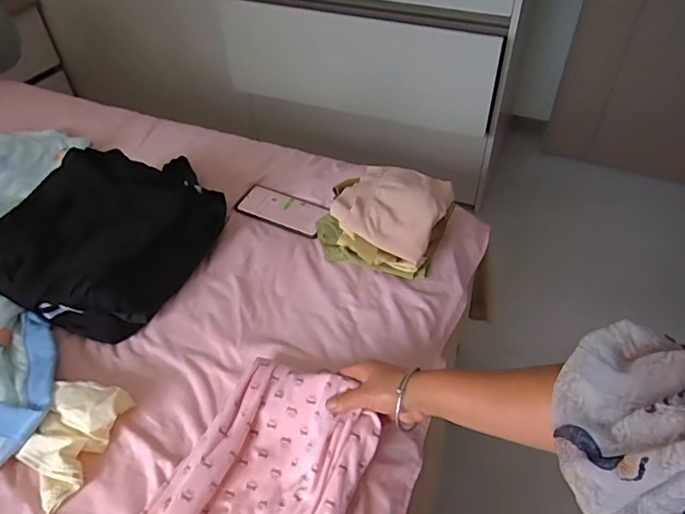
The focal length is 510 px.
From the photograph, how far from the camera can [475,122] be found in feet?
4.62

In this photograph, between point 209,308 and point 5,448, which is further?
point 209,308

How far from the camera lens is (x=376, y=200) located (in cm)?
78.7

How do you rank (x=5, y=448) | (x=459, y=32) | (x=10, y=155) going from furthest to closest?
(x=459, y=32)
(x=10, y=155)
(x=5, y=448)

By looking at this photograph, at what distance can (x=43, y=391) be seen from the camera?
622 millimetres

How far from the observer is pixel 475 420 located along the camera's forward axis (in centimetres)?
50.1

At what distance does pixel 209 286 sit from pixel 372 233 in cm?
26.4

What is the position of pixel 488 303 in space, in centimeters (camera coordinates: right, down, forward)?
(32.8, 10.5, 112.5)

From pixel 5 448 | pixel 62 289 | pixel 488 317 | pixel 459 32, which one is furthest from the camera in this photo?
pixel 459 32

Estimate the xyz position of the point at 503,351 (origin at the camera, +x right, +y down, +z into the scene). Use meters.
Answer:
(0.358, 0.210, 1.113)

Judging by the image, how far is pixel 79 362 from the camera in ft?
2.28

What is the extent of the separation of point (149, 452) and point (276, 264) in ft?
1.10

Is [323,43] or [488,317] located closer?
[488,317]

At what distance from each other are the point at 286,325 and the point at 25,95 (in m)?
0.94

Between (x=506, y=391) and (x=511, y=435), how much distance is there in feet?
0.15

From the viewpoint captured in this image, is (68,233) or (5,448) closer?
(5,448)

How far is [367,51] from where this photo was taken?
4.785 feet

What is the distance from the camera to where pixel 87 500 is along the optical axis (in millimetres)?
566

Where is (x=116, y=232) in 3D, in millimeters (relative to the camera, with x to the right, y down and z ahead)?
(-321, -34, 737)

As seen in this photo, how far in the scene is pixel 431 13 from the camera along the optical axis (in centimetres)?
126.0

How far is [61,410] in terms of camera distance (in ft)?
2.00

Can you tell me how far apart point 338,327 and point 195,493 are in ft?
0.92

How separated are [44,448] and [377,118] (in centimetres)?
115.8
